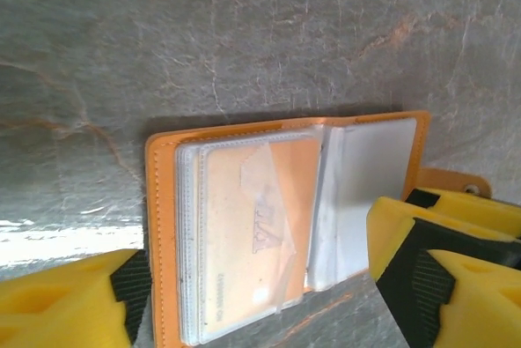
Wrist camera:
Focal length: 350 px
Measure how far the sleeved credit card at (255, 225) is from the gripper's fingertips.
Around 6.1 centimetres, I'd say.
